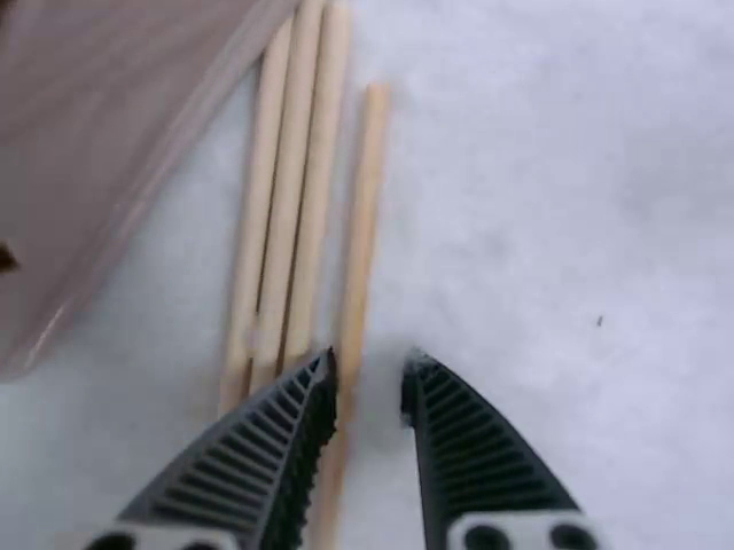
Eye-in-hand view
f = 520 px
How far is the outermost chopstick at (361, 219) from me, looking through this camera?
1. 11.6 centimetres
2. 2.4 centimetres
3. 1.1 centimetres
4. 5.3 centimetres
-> 1
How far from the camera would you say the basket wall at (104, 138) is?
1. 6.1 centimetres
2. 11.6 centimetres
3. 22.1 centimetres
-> 2
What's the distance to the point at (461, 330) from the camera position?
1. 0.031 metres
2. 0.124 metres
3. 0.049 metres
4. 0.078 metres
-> 2
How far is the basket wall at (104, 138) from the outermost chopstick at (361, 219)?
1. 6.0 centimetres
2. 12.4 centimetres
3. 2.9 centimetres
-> 1
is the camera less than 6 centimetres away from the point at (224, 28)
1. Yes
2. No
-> 2
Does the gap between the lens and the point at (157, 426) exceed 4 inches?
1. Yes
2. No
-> 1
